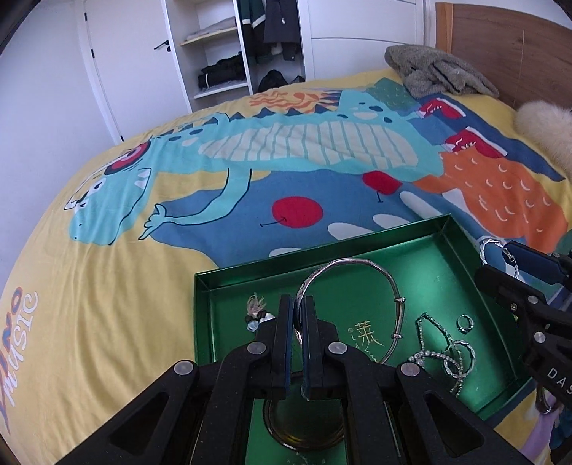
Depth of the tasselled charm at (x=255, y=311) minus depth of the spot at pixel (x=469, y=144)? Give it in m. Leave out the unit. -0.130
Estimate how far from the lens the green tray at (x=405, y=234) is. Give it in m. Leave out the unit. 0.241
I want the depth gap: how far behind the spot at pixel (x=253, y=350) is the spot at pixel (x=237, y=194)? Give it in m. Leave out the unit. 0.279
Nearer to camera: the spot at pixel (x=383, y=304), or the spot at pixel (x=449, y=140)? spot at pixel (x=383, y=304)
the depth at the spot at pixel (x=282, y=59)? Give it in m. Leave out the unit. 1.252
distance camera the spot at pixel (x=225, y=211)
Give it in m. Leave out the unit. 0.329
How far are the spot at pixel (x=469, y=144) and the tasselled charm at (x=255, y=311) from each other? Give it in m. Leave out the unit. 0.483
